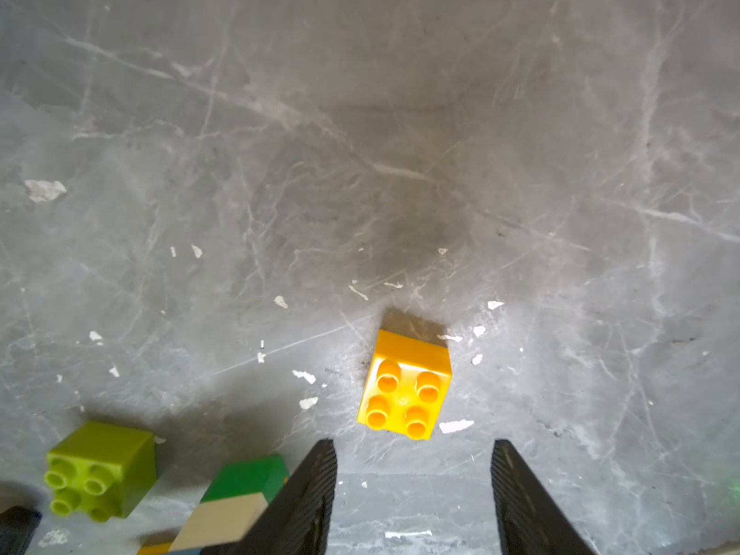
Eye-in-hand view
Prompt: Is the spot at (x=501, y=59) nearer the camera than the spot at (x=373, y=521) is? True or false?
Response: True

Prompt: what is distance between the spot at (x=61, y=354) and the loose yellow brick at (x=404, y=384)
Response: 165 millimeters

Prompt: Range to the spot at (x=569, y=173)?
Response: 112 millimeters

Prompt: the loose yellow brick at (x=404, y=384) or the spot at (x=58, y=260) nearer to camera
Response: The loose yellow brick at (x=404, y=384)

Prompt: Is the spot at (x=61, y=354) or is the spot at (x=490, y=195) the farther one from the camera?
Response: The spot at (x=61, y=354)

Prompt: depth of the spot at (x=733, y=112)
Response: 98 millimeters

